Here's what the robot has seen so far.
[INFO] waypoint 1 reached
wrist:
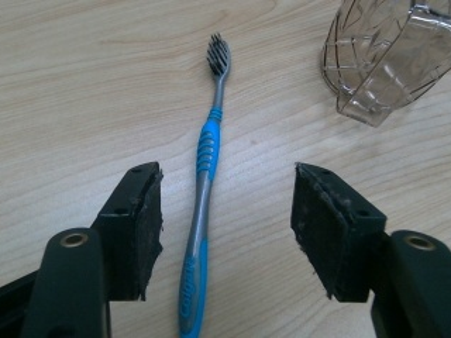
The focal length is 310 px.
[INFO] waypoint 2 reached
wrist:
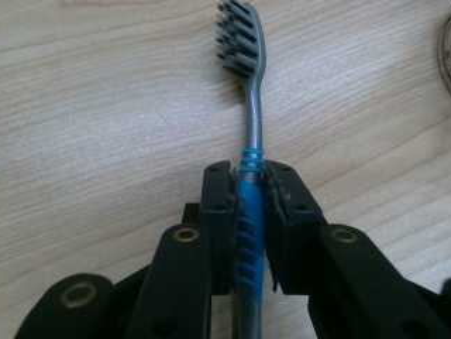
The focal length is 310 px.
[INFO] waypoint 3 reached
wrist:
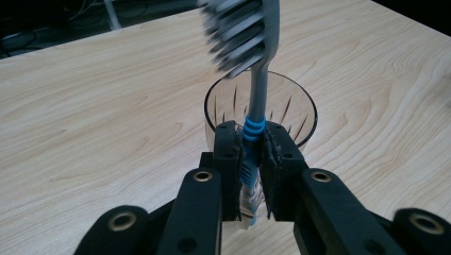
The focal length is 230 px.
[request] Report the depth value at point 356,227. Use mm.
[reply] Point 356,227 appears at a camera distance of 53 mm.
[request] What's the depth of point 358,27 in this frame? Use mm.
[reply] From where the picture was taken, point 358,27 is about 429 mm away.
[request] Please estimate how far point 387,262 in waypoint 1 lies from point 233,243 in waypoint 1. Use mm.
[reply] The 3D distance between point 387,262 in waypoint 1 and point 233,243 in waypoint 1 comes to 97 mm.
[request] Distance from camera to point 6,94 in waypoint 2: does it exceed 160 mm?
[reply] no
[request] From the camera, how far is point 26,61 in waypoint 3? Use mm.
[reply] From where the picture was taken, point 26,61 in waypoint 3 is about 326 mm away.
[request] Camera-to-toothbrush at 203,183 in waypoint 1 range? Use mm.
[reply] The picture puts the toothbrush at 203,183 in waypoint 1 at a depth of 163 mm.
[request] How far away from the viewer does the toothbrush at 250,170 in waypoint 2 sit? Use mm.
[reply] The camera is separated from the toothbrush at 250,170 in waypoint 2 by 93 mm.
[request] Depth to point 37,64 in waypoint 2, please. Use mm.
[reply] Point 37,64 in waypoint 2 lies at roughly 120 mm from the camera.
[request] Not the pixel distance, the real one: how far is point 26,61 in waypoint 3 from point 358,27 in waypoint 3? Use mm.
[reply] Measured in 3D, the distance from point 26,61 in waypoint 3 to point 358,27 in waypoint 3 is 549 mm.
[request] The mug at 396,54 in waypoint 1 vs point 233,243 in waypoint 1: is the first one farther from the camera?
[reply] no
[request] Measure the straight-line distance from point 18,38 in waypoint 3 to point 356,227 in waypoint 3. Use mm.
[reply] The real-world distance between point 18,38 in waypoint 3 and point 356,227 in waypoint 3 is approximately 2061 mm.
